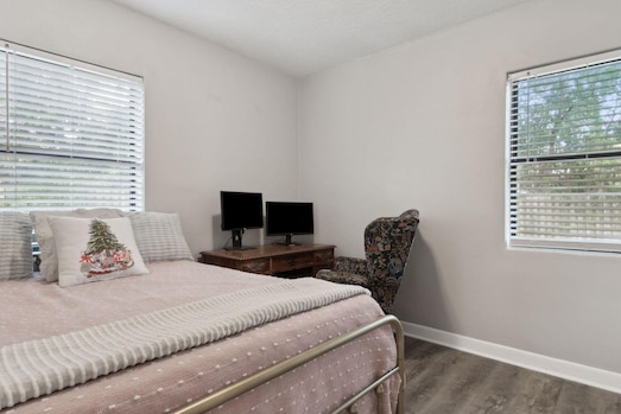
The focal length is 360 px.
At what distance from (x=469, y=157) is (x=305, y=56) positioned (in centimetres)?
175

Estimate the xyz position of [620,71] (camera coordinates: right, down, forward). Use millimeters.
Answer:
(1882, -820, 2161)

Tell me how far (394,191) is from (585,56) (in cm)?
156

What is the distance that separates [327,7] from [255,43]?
0.83 metres

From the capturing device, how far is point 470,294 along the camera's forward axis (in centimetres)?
272

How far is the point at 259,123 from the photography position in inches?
140

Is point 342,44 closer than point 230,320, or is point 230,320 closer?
point 230,320

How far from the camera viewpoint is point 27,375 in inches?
28.5

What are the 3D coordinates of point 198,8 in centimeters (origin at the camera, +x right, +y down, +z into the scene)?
(-79, -141, 260)

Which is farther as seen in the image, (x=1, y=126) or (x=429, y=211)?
(x=429, y=211)

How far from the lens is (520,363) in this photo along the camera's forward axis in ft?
8.04

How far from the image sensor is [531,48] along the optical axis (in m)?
2.45

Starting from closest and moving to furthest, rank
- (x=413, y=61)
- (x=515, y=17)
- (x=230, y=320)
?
(x=230, y=320) < (x=515, y=17) < (x=413, y=61)

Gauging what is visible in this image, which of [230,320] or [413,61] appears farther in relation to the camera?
[413,61]

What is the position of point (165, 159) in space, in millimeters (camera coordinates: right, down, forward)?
(-1130, -371, 2836)

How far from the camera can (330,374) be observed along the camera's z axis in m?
1.17

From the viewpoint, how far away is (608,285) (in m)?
2.16

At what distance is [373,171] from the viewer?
3.29 m

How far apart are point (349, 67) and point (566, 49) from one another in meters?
1.76

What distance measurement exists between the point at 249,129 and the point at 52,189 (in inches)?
66.5

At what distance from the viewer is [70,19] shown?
2.37 m

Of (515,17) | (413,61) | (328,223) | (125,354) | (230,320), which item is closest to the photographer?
(125,354)

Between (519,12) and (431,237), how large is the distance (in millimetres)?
1724
